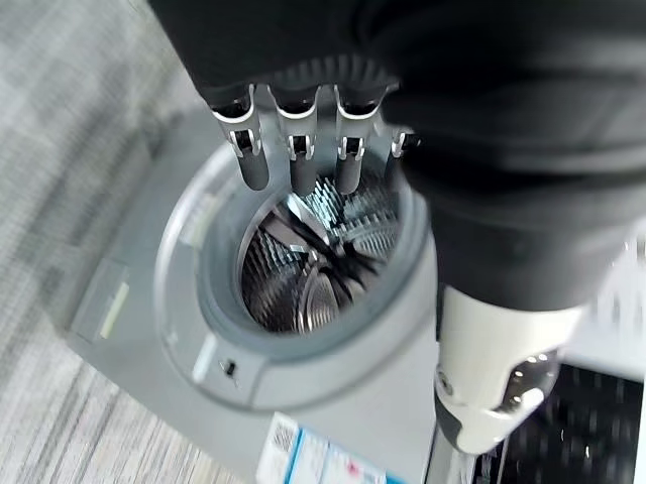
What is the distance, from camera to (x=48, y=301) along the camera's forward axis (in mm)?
550

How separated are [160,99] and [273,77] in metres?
0.740

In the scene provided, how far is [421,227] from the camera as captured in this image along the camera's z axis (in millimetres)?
328

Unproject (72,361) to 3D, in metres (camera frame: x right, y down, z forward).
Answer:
(-0.485, 0.186, 0.592)

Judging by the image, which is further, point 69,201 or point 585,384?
point 69,201

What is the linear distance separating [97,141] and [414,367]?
2.190ft

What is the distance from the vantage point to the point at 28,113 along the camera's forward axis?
497 millimetres

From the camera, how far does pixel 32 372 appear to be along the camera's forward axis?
0.543 meters

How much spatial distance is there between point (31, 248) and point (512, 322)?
27.67 inches

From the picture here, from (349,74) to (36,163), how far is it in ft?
2.195

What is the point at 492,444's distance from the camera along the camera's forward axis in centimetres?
9.3

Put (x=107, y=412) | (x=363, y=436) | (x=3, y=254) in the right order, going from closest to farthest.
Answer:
(x=363, y=436), (x=3, y=254), (x=107, y=412)

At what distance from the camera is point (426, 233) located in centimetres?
32.2

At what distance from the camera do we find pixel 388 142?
0.399 meters

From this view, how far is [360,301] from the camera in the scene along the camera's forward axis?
32.8 centimetres

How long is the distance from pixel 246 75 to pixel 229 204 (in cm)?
45.7

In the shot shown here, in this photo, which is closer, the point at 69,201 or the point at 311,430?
the point at 311,430

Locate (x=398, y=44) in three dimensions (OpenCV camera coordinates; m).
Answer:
(0.012, -0.038, 0.054)

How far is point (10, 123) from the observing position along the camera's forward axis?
0.480m

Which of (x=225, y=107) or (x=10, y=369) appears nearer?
(x=225, y=107)

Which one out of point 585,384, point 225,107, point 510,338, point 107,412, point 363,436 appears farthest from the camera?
point 107,412

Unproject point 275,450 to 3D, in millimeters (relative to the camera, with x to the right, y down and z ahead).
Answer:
(-53, 180, 302)

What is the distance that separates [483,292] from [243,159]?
0.460ft
